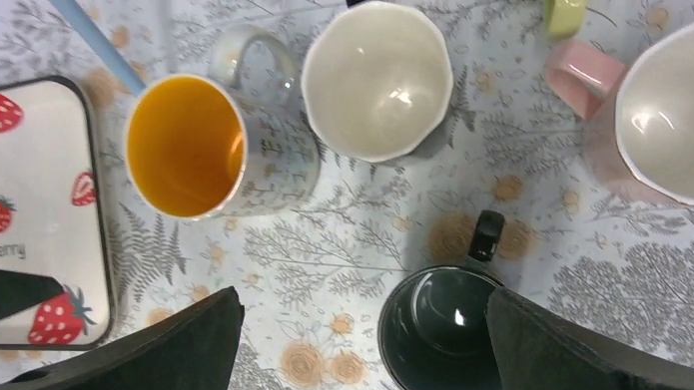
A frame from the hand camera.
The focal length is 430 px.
What's the z-distance of the black mug at (436,349) from the camera?
Options: 65cm | 34cm | 18cm

34cm

What's the z-distance of the handle at (580,70) from the camera?
Options: 10cm | 5cm | 2cm | 21cm

21cm

How much lateral travel brings the tool tip in line with the handle at (580,70)?
Options: right by 11cm | left by 11cm

right by 11cm

Is the black mug at (436,349) on the gripper's right or left side?
Options: right | left

right

